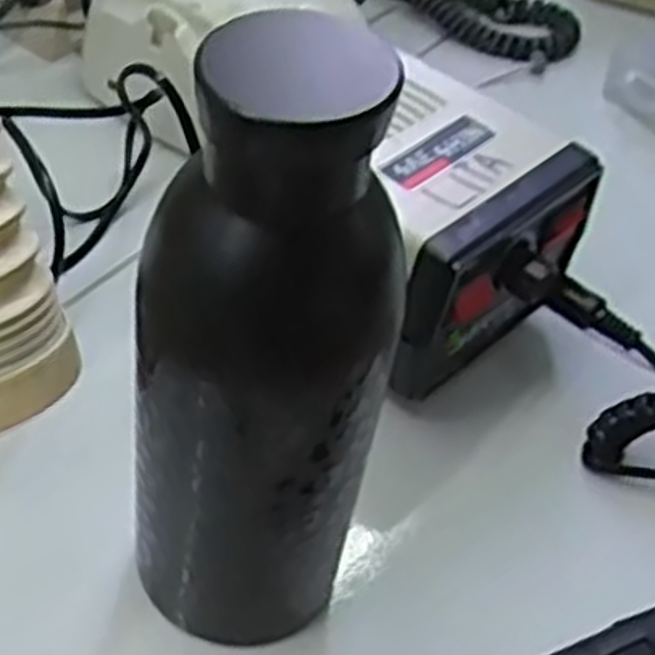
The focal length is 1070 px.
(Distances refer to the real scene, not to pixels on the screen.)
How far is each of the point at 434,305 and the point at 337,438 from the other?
0.119 meters

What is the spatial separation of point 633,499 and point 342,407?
0.642 ft

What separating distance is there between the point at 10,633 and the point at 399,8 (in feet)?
1.467

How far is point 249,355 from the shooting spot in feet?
0.903

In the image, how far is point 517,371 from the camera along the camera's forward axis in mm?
486

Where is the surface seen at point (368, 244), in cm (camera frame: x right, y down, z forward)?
(0.9, -2.1, 27.2)

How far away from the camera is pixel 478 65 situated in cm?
64.8

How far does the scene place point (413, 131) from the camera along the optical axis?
439 millimetres

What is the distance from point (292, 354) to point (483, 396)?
20.6 centimetres

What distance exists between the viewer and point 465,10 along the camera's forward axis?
2.190ft

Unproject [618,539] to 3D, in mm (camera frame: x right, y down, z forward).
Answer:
(109, 81, 437)

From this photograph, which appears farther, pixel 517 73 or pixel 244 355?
pixel 517 73

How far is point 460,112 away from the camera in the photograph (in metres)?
0.449

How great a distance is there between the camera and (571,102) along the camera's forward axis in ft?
2.090

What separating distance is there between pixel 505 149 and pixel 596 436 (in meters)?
0.116

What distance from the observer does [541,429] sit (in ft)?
1.495

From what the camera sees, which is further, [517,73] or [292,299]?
[517,73]

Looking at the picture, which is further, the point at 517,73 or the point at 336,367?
the point at 517,73

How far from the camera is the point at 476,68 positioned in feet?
2.124

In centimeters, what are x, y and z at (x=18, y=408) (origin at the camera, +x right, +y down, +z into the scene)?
(-8.2, 2.2, 27.6)

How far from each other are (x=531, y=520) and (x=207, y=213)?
0.240m
